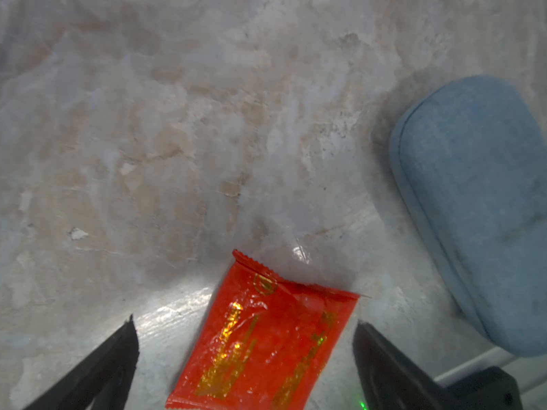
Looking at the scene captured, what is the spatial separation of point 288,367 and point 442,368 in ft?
0.391

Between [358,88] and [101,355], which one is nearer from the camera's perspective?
[101,355]

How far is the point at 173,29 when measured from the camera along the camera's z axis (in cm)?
11.3

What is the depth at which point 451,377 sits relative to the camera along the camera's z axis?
179 millimetres

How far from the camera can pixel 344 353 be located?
15.8 centimetres

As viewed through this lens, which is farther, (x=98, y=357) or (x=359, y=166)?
(x=359, y=166)

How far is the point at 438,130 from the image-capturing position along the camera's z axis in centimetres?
12.2

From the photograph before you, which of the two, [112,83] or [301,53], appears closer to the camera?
[112,83]

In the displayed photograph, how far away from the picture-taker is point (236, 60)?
4.81 inches

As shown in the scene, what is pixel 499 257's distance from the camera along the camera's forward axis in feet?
0.440

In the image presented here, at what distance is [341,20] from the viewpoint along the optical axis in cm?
13.3

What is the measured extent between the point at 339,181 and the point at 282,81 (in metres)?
0.063

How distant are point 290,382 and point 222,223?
0.096 metres

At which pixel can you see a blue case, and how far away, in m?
[490,212], 0.129 m

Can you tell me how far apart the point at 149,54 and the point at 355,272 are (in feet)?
0.545

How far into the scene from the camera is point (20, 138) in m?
0.101

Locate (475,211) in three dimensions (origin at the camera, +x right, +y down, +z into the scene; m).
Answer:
(0.101, 0.003, 0.129)

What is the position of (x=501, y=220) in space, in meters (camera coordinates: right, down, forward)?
(0.113, 0.007, 0.130)
